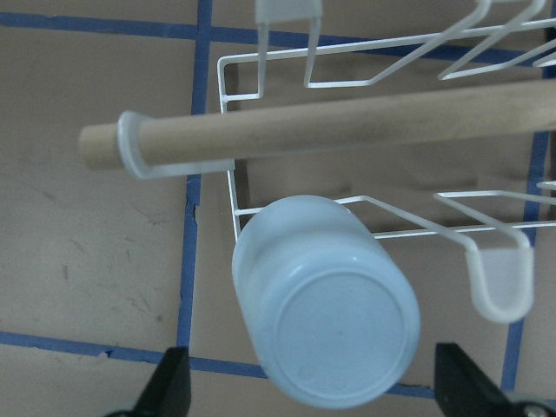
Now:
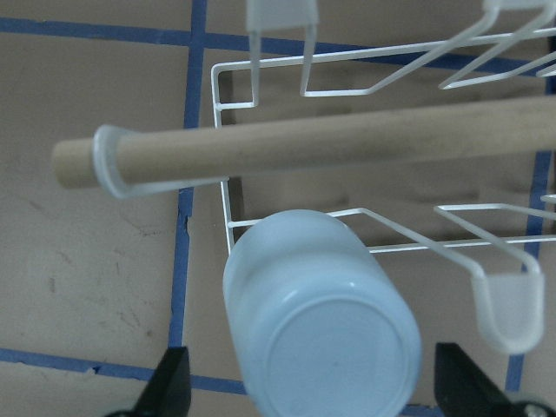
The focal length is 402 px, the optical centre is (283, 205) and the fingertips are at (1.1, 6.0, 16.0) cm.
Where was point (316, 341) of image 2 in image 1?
[321, 312]
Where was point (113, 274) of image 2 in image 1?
[124, 262]
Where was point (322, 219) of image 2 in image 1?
[326, 203]
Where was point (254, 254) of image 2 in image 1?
[262, 235]
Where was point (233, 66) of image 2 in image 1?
[239, 58]
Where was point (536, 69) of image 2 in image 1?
[532, 59]
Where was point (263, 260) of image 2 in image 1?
[271, 239]
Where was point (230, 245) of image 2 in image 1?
[237, 232]
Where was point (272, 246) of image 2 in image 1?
[279, 227]
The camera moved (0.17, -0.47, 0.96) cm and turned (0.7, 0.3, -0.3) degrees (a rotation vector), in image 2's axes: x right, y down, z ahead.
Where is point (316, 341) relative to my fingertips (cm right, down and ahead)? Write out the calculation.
Same point in image 1: (321, 312)
Lens distortion: small
With the camera's turn undone = (321, 312) rotated by (-0.7, -0.3, 0.3) degrees = (318, 317)
Disparity in y = 317 − 341 = -24 px
Pixels from centre = 317 − 205 = 112 px
Depth = (focal length × move down − pixels from centre × move ahead) ÷ disparity = (402 × (-0.47) − 112 × 0.96) ÷ (-24) = (-188.94 − 107.52) ÷ (-24) = -296.46 ÷ (-24) = 12.4 cm
Right of the camera = (x − centre x) × depth ÷ focal length = (316 − 283) × 12.4 ÷ 402 = 1.0 cm
Down from the camera = (y − centre y) × depth ÷ focal length = (341 − 205) × 12.4 ÷ 402 = 4.2 cm
Offset = (right, down, depth) − fingertips = (1.0, 4.2, 12.4) − (1.1, 6.0, 16.0) = (-0.1, -1.8, -3.6) cm
Would closing now pinch that exact spot? no
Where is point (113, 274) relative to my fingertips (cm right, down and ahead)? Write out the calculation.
Same point in image 1: (124, 262)
Lens distortion: small
With the camera's turn undone = (124, 262) rotated by (-0.7, -0.3, 0.3) degrees = (121, 266)
Disparity in x = 121 − 113 = 8 px, too small to triangulate
Estimated depth ≈ 29.0 cm
Right of the camera = (x − centre x) × depth ÷ focal length = (113 − 283) × 29.0 ÷ 402 = -12.3 cm
Down from the camera = (y − centre y) × depth ÷ focal length = (274 − 205) × 29.0 ÷ 402 = 5.0 cm
Offset = (right, down, depth) − fingertips = (-12.3, 5.0, 29.0) − (1.1, 6.0, 16.0) = (-13.4, -1.0, 13.0) cm
Would closing now pinch that exact spot? no
